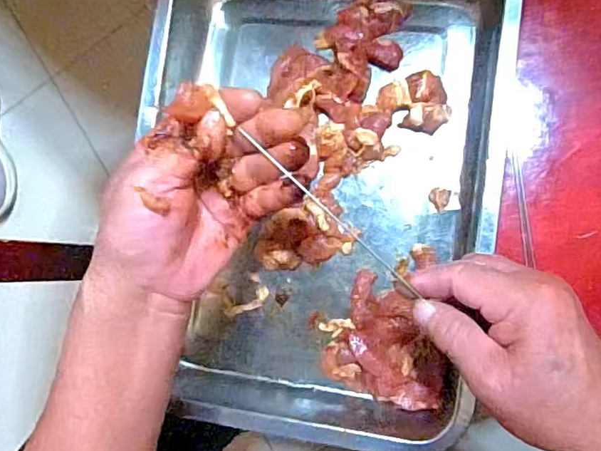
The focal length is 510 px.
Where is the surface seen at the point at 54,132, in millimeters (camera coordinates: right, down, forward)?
(-440, -167, 978)

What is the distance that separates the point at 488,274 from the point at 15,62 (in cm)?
107.1

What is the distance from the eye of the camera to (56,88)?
0.992 meters

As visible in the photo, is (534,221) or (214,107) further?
(534,221)

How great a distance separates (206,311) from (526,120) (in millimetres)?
282

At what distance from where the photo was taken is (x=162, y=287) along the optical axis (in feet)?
0.964

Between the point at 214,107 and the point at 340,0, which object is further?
the point at 340,0

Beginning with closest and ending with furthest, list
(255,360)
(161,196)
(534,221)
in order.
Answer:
(161,196) → (534,221) → (255,360)

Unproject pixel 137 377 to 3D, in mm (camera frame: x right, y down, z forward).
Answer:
(-91, 86, 298)

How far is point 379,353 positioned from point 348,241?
0.275 ft

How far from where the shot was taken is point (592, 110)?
35.2cm

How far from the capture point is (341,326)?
370mm

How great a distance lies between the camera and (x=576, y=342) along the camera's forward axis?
0.226m

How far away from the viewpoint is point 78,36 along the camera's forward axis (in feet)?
3.068

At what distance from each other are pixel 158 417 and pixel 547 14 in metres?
0.386

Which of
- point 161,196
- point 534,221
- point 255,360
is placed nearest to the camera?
point 161,196

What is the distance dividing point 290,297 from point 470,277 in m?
0.167

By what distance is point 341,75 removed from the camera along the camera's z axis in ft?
1.240

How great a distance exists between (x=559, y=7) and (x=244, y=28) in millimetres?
243

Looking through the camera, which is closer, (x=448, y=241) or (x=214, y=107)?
(x=214, y=107)

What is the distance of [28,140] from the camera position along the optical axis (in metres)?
0.974

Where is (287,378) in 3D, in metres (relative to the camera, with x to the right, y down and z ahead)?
(-0.009, 0.117, 0.387)

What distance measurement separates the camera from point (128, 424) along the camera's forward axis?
0.300 metres
